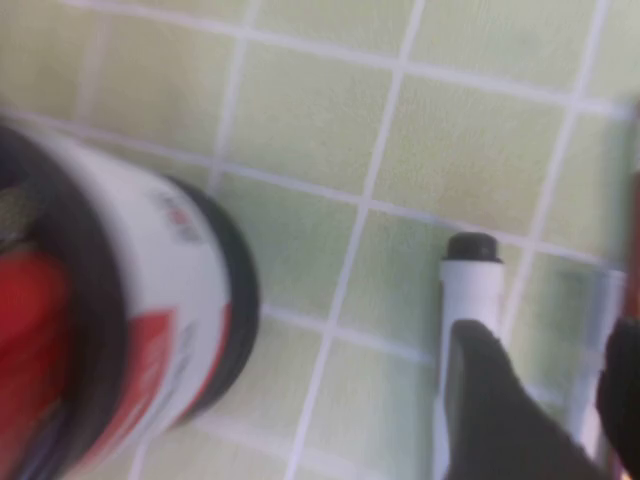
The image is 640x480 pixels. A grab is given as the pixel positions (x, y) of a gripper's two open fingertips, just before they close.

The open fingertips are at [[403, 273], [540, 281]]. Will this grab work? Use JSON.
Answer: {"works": true}

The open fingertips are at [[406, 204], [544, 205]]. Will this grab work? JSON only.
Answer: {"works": false, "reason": "misses"}

